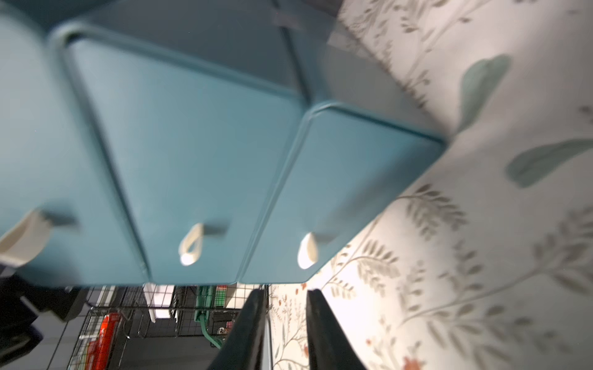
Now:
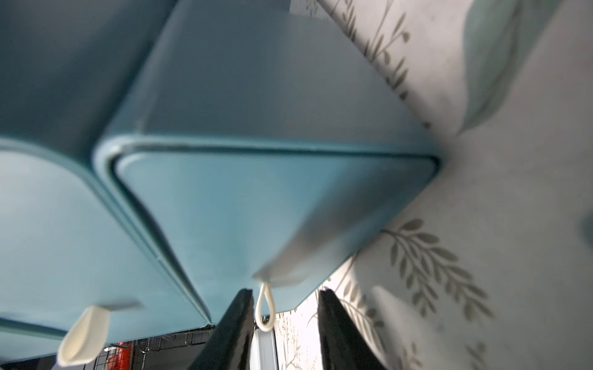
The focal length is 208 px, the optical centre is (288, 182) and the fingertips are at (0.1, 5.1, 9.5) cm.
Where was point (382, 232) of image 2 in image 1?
[401, 198]
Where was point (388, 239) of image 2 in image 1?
[405, 201]
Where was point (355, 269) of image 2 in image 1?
[375, 230]
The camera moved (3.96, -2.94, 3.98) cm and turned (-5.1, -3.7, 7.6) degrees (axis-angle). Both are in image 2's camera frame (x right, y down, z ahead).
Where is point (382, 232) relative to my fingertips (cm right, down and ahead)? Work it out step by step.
In image 1: (401, 198)
Lens distortion: small
With the camera's turn undone = (401, 198) rotated by (5.1, 3.7, -7.6) degrees = (419, 163)
Parallax in y = 163 - 232 = -69 px
Pixels from centre = 163 - 182 = -19 px
Depth = (focal length * move down - pixels from centre * move ahead) / parallax = (208 * (-2.94) - (-19) * 3.98) / (-69) = (-611.52 - (-75.62)) / (-69) = -535.9 / (-69) = 7.8 cm
Right of the camera = (x - centre x) * depth / focal length = (382 - 288) * 7.8 / 208 = 3.5 cm
Down from the camera = (y - centre y) * depth / focal length = (232 - 182) * 7.8 / 208 = 1.9 cm
Offset = (right, down, depth) - fingertips = (3.5, 1.9, 7.8) - (0.1, 5.1, 9.5) = (3.4, -3.2, -1.7) cm
Would the fingertips close on that exact spot? no
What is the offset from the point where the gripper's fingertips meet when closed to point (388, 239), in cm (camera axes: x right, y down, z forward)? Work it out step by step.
In image 1: (405, 201)
Lens distortion: small
With the camera's turn undone = (405, 201) rotated by (5.1, 3.7, -7.6) degrees = (424, 166)
Parallax in y = 166 - 239 = -73 px
Pixels from centre = 166 - 182 = -16 px
Depth = (focal length * move down - pixels from centre * move ahead) / parallax = (208 * (-2.94) - (-16) * 3.98) / (-73) = (-611.52 - (-63.68)) / (-73) = -547.84 / (-73) = 7.5 cm
Right of the camera: about 3.6 cm
Down from the camera: about 1.9 cm
Offset = (right, down, depth) - fingertips = (3.6, 1.9, 7.5) - (0.1, 5.1, 9.5) = (3.5, -3.2, -2.0) cm
Would the fingertips close on that exact spot? no
